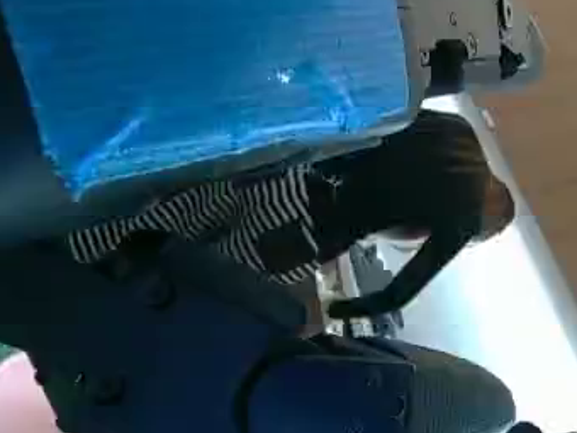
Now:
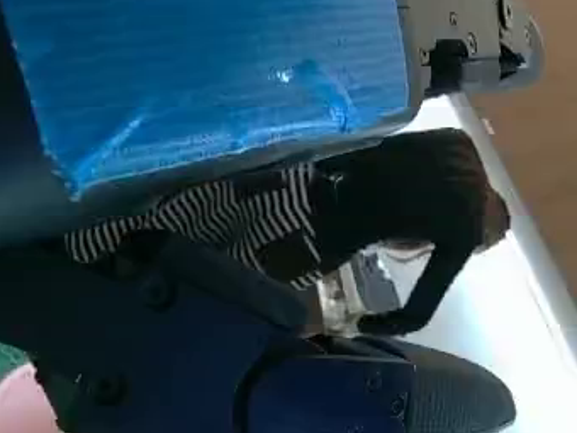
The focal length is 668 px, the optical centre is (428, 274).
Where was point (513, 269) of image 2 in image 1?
[512, 261]
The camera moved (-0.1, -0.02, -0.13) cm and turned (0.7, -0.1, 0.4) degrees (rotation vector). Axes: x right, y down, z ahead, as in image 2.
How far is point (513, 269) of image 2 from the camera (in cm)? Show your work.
In image 1: (512, 261)
Lens distortion: small
Corrected for the turn = (512, 261) rotated by (-0.7, 0.1, -0.4) degrees = (513, 269)
Shift in x = 513 - 513 = 0 px, too small to triangulate
Depth by eye ≈ 267.5 cm
